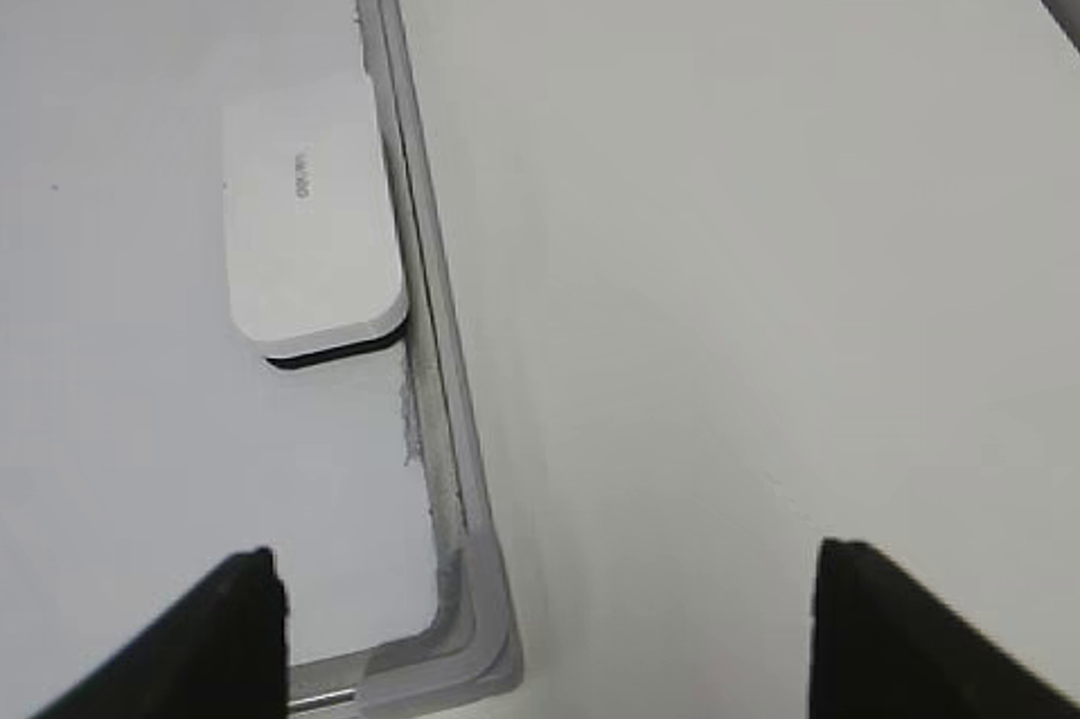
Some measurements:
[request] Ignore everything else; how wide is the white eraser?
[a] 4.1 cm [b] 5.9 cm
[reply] [b]
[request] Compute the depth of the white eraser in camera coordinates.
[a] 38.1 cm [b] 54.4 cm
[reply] [a]
